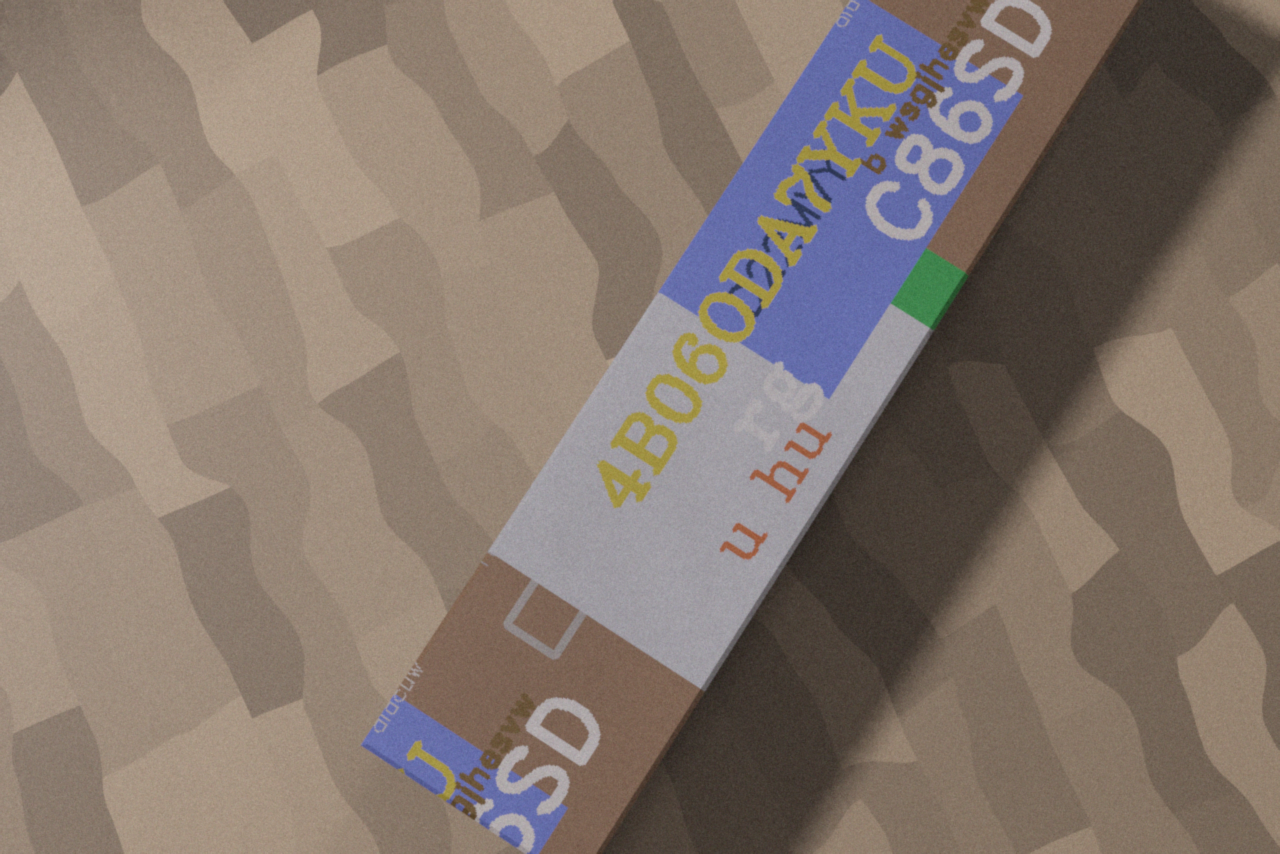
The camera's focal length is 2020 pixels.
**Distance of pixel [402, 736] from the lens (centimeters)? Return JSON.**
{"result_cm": 31.4}

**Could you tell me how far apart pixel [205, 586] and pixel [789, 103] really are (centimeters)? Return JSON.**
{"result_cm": 13.6}

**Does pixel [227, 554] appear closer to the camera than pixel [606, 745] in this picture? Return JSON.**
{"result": false}

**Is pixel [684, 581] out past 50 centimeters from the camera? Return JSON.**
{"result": false}

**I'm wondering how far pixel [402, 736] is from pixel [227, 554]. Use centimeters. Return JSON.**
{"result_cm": 6.9}

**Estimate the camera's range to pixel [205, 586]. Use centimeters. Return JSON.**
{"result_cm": 36.5}

